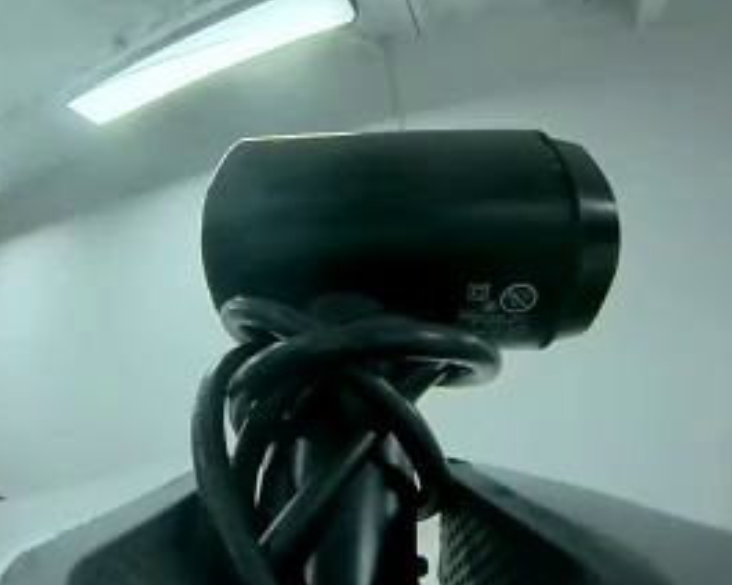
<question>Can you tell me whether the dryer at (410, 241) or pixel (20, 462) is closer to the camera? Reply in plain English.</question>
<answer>the dryer at (410, 241)</answer>
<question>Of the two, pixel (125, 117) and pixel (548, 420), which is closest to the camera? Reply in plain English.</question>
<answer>Pixel (548, 420) is closer.</answer>
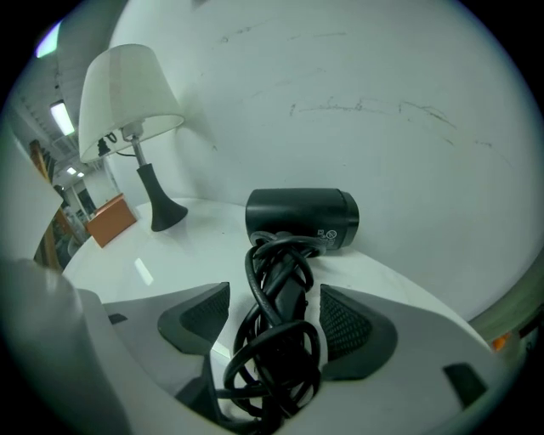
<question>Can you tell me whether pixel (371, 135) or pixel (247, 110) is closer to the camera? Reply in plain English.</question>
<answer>pixel (371, 135)</answer>
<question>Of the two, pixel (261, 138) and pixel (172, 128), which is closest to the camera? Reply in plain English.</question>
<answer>Pixel (261, 138) is closer.</answer>
